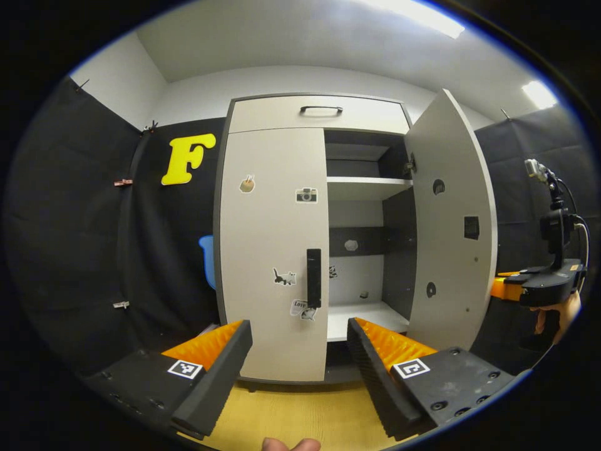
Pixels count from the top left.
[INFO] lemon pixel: not found
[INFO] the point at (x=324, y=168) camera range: 45.0 centimetres
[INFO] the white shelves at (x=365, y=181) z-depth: 47.1 centimetres
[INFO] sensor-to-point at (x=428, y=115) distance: 32.4 centimetres
